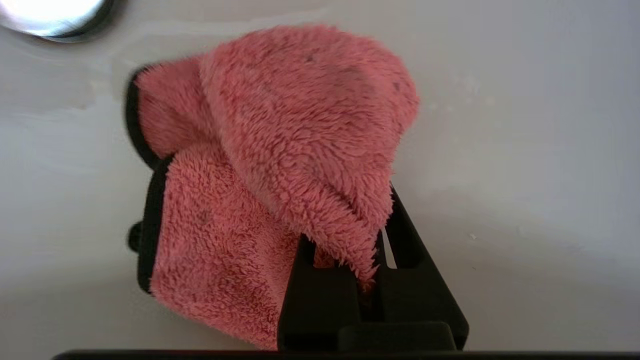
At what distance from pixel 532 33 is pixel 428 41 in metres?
0.052

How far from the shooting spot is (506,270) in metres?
0.171

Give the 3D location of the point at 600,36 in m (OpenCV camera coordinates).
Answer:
(0.135, -0.071, 0.156)

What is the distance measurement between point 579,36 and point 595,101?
33 millimetres

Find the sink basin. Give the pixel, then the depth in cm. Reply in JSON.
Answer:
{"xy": [525, 150], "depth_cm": 17.4}

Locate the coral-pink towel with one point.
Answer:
[280,150]

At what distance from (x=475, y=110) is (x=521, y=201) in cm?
5.5

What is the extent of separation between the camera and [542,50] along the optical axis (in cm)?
16.9

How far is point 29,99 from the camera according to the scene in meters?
0.183

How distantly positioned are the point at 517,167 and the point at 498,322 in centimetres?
8.3

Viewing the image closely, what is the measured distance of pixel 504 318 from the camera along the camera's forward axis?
171mm

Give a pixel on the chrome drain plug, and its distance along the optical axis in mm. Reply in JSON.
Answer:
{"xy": [50, 15], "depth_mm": 171}

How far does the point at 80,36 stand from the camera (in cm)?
17.9

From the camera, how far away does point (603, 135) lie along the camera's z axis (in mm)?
161

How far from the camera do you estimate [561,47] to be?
0.541 ft

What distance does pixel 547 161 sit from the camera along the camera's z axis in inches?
6.73

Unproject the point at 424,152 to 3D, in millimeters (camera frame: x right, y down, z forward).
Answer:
(58, -18, 183)
